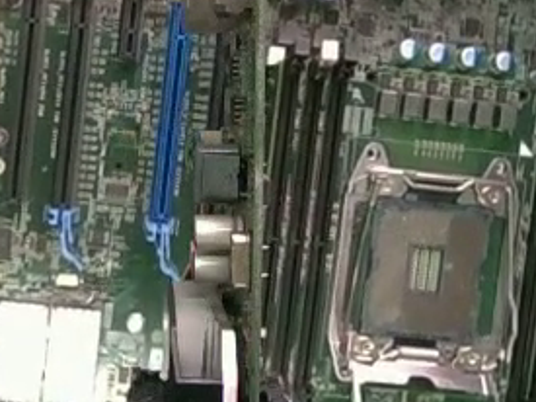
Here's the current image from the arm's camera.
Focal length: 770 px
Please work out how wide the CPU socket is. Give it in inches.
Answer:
3.0 in
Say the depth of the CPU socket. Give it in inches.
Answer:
13.0 in
